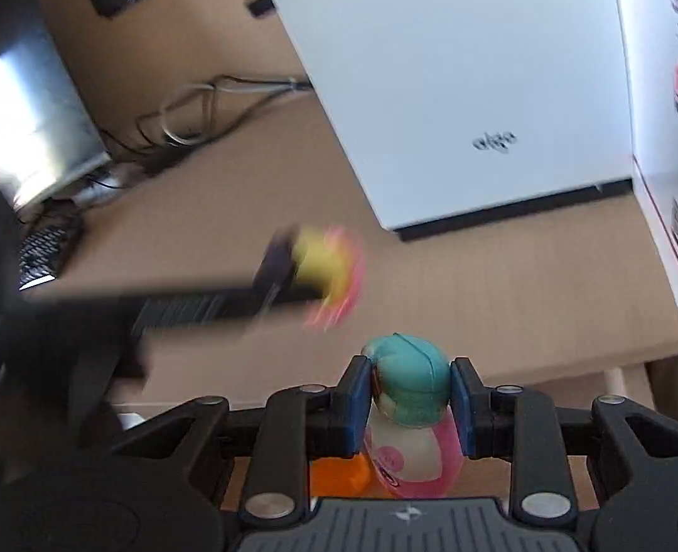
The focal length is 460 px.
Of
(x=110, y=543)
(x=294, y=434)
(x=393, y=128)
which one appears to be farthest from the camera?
(x=393, y=128)

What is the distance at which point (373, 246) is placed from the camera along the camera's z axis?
0.456m

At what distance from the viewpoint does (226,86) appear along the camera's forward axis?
841 mm

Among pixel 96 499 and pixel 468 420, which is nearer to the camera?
pixel 96 499

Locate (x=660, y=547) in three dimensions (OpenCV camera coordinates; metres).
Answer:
(0.039, 0.035, 0.042)

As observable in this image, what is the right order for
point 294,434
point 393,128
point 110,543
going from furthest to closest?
point 393,128 → point 294,434 → point 110,543

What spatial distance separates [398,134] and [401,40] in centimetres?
7.7

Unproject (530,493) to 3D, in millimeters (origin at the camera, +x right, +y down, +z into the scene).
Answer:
(26, 31, 59)

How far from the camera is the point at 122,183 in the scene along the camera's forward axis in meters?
0.934

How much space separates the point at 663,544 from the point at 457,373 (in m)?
0.077

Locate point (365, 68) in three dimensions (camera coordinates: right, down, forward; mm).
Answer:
(17, -153, 330)

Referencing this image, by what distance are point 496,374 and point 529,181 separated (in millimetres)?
166

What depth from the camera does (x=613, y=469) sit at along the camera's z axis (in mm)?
67

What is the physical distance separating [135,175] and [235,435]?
3.137ft

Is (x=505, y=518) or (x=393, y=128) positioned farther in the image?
(x=393, y=128)

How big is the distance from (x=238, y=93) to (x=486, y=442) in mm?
874

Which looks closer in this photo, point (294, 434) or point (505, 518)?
point (505, 518)

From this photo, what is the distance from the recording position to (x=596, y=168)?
0.347 m

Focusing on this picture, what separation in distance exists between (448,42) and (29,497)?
0.343 metres

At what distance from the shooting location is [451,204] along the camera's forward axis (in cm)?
40.1

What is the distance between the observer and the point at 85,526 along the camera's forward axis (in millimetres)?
52

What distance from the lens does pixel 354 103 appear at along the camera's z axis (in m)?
0.351

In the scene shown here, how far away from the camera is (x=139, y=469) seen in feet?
0.218
